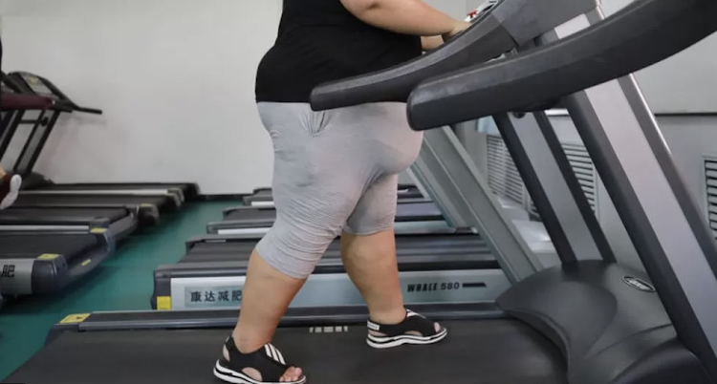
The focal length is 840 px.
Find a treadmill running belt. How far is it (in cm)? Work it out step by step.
Position in the image: (335, 248)
Opposite edges: (183, 260), (487, 245)
Size in the image = sqrt((487 - 183)^2 + (260 - 245)^2) = 304 px
True size ≈ 140.8 cm
Depth = focal length * true size / size in the image = 840 * 140.8 / 304 = 389.1 cm
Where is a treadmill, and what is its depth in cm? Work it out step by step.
Position in the image: (329, 278)
Opposite edges: (157, 278), (498, 269)
Size in the image = sqrt((498 - 157)^2 + (278 - 269)^2) = 341 px
True size ≈ 138.5 cm
Depth = focal length * true size / size in the image = 840 * 138.5 / 341 = 341.2 cm
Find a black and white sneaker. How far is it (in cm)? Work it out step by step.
Position in the image: (405, 332)
Opposite edges: (368, 335), (447, 330)
Size in the image = sqrt((447 - 368)^2 + (335 - 330)^2) = 79 px
True size ≈ 25.4 cm
Depth = focal length * true size / size in the image = 840 * 25.4 / 79 = 270.1 cm
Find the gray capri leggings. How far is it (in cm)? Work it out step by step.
Position in the image: (333, 177)
Opposite edges: (273, 266), (380, 104)
Size in the image = sqrt((380 - 273)^2 + (266 - 104)^2) = 194 px
True size ≈ 55.4 cm
Depth = focal length * true size / size in the image = 840 * 55.4 / 194 = 239.9 cm
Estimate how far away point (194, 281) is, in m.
3.39
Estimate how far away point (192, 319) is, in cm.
295.1
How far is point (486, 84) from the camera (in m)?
1.90
